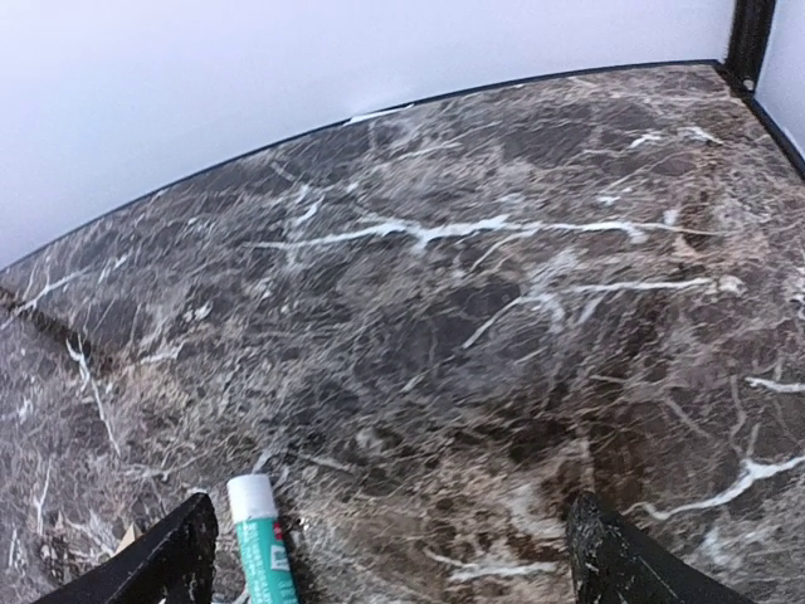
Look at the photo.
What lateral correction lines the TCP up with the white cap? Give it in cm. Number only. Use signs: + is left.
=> 7.3
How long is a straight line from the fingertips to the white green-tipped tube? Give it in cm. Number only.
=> 13.0
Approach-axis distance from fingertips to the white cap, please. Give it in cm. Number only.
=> 7.6
